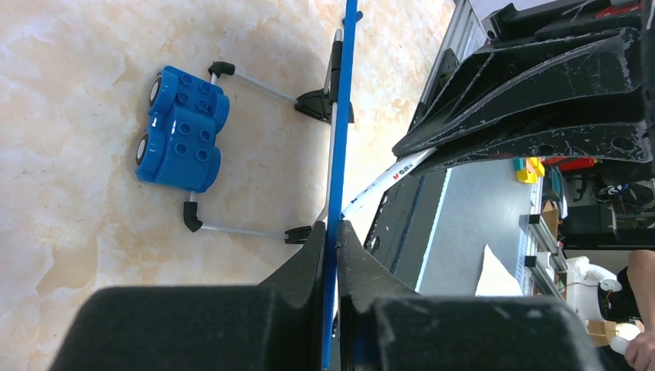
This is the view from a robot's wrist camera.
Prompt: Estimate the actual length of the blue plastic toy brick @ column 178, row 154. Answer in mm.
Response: Around 91 mm, longest side.

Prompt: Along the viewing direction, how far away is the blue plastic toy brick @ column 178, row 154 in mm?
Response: It's about 238 mm away.

